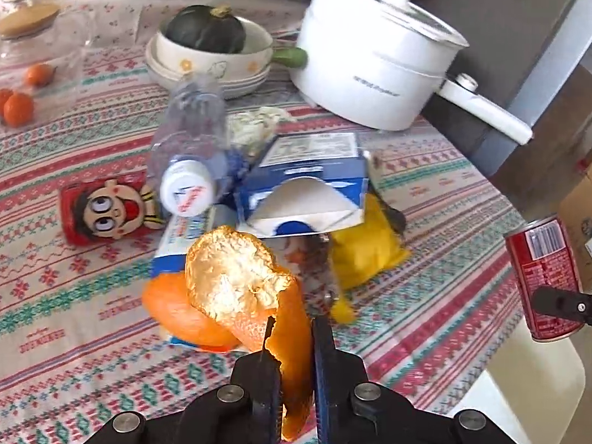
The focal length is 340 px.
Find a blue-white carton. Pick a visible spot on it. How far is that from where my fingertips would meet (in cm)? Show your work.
Where the fingertips would meet: pixel (300, 328), depth ≈ 13.1 cm
Blue-white carton: pixel (305, 188), depth ≈ 22.8 cm
Ahead = object depth - fingertip depth = 22.8 - 13.1 = 9.7 cm
Right of the fingertips ≈ 0.3 cm
Down from the fingertips ≈ -7.0 cm
Straight-line distance = √(ahead² + right² + down²) = √(9.7² + 0.3² + (-7.0)²) = 12.0 cm
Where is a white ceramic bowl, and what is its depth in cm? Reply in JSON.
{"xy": [205, 58], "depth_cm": 33.9}
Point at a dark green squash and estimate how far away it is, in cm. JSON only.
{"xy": [207, 29], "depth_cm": 32.9}
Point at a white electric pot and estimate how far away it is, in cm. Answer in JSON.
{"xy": [377, 55], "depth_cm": 37.1}
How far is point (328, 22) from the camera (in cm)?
37.5
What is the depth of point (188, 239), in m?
0.222
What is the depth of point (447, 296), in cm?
33.0
